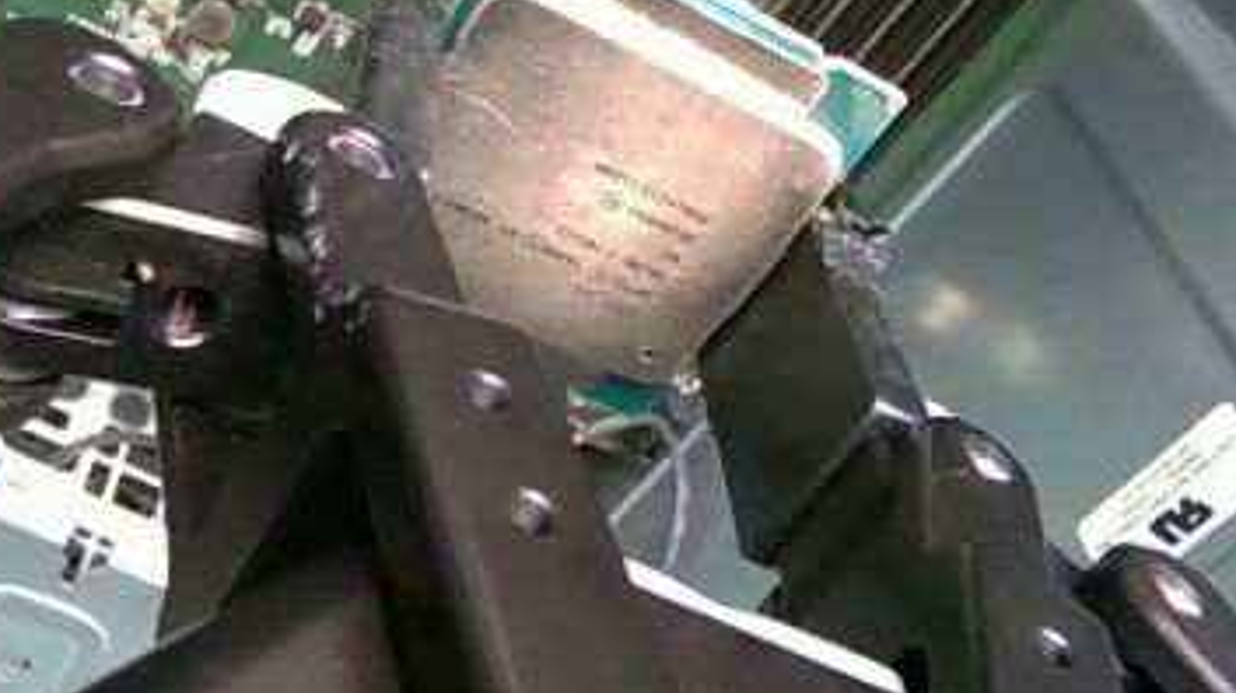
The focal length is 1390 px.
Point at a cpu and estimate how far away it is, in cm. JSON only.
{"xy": [618, 180], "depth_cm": 14.6}
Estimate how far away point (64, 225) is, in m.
0.10
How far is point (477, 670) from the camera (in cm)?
6.8
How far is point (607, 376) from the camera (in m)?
0.16
